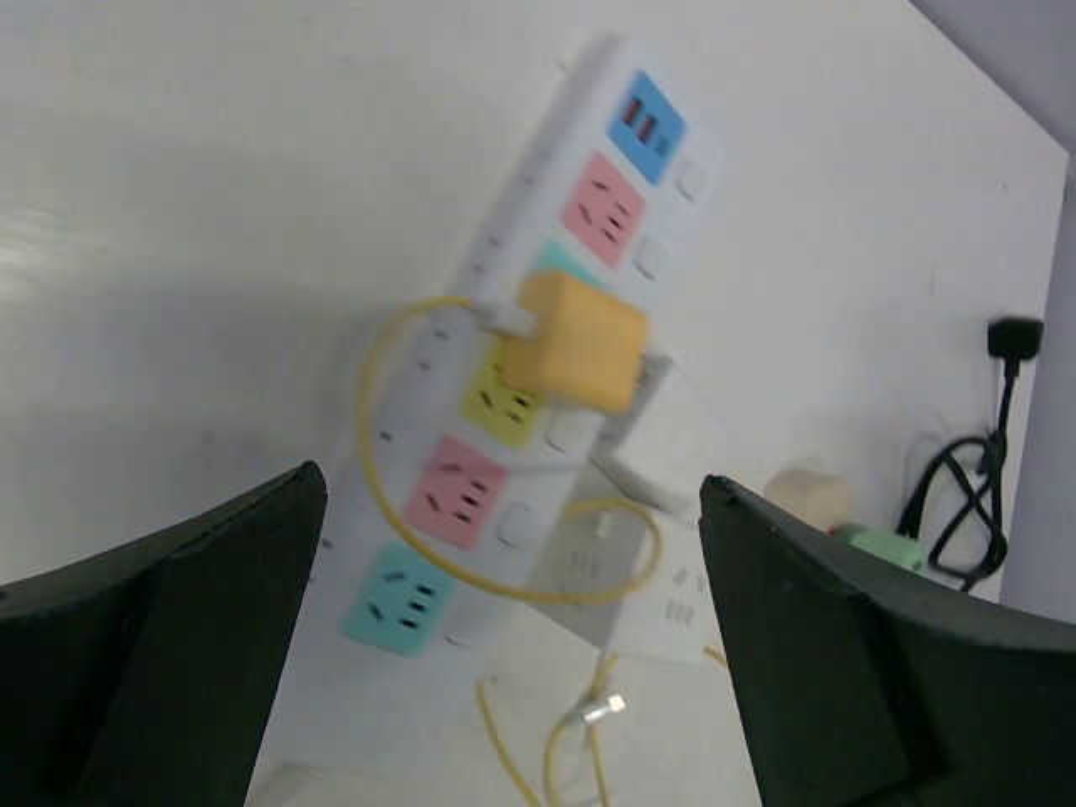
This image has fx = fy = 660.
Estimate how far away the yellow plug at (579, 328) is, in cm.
23.1
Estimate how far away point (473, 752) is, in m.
0.29
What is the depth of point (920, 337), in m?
0.49
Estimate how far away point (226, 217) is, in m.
0.21
